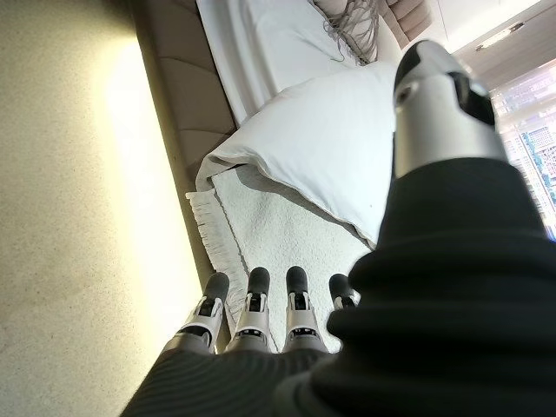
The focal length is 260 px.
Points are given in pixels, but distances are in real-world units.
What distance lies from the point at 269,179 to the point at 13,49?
64.9 cm

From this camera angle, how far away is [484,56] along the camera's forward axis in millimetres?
2697

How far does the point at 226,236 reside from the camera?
0.55 m

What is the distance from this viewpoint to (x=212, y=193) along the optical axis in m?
0.57

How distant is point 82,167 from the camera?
24.77 inches

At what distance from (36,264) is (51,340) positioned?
0.483 ft

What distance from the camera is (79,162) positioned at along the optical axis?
2.060ft

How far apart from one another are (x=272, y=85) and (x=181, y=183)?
342 mm

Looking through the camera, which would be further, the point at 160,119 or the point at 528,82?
the point at 528,82

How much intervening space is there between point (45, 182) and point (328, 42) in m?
1.08

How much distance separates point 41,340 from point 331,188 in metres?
0.63

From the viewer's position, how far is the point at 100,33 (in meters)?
0.76

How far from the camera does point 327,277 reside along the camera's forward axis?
0.54 meters

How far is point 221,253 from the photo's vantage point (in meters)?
0.54

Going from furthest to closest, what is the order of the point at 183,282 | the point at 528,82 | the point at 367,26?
the point at 528,82 > the point at 367,26 > the point at 183,282

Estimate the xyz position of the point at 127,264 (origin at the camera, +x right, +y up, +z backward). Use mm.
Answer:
(-339, -128, -636)

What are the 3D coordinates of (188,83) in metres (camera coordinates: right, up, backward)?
(-0.208, 0.323, -0.679)

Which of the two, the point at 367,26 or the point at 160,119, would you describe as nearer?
the point at 160,119

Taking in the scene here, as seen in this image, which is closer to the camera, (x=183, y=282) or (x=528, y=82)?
(x=183, y=282)

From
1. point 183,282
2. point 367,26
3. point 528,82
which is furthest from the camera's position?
point 528,82

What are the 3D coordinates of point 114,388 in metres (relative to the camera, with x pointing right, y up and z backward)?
(-0.316, -0.363, -0.544)

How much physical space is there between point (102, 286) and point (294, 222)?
0.45 meters

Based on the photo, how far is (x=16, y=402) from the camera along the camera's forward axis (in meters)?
0.44
